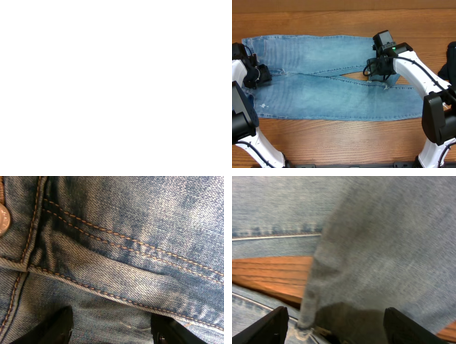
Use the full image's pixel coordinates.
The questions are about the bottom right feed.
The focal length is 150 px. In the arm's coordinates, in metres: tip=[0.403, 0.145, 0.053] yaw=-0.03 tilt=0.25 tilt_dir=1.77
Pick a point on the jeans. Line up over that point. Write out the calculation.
Jeans: pixel (397, 255)
Where the gripper would land: (339, 282)
Error right in the picture: about 0.056 m
Error up in the picture: about 0.029 m
Picture right, in the arm's axes = (cos(yaw), sin(yaw)) = (cos(-0.03), sin(-0.03)) = (1.000, -0.030)
Picture up, in the arm's axes = (-sin(yaw), cos(yaw)) = (0.030, 1.000)
Move = error right * picture right + error up * picture up = 0.056 * (1.000, -0.030) + 0.029 * (0.030, 1.000) = (0.057, 0.027) m
Target = tip + move = (0.403, 0.145) + (0.057, 0.027) = (0.460, 0.172) m
Length of the move = sqrt(0.057^2 + 0.027^2) = 0.063 m
Lined up to begin with (within 0.02 m)? 0.063 >= 0.02, so no
